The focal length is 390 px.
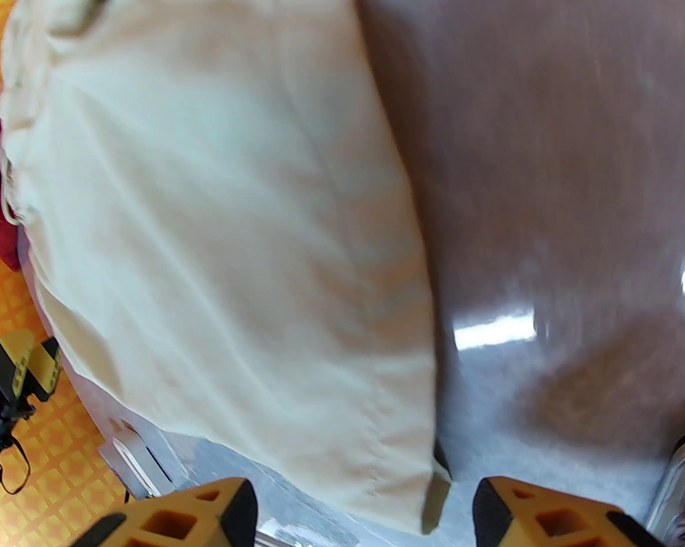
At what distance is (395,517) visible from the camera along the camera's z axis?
0.415ft

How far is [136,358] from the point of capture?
0.202 metres

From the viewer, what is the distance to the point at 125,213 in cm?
15.3

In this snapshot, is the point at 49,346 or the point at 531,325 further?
the point at 49,346

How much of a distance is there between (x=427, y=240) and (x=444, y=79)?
38 millimetres

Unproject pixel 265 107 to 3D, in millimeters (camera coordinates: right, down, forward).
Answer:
(-21, -45, 97)

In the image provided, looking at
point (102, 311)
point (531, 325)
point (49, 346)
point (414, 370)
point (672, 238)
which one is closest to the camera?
point (672, 238)

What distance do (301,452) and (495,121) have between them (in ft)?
0.433

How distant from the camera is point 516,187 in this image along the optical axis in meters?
0.073

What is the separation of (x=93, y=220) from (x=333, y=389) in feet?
0.514

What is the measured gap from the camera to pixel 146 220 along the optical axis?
0.142 metres

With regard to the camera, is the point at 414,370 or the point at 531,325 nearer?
the point at 531,325

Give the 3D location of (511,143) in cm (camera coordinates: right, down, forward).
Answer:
(3.4, -2.6, 7.0)

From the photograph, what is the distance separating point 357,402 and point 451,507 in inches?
2.22

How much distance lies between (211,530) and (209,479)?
0.238m

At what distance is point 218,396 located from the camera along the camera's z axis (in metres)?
0.158

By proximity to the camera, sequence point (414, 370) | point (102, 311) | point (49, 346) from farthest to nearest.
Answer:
point (49, 346), point (102, 311), point (414, 370)

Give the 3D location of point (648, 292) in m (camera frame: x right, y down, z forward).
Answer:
(0.063, 0.003, 0.061)

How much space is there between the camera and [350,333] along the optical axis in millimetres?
109

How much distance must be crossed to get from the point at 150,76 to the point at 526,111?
4.77 inches

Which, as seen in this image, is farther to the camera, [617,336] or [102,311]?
[102,311]

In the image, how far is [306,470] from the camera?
0.465 ft

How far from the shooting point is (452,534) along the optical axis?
0.125m
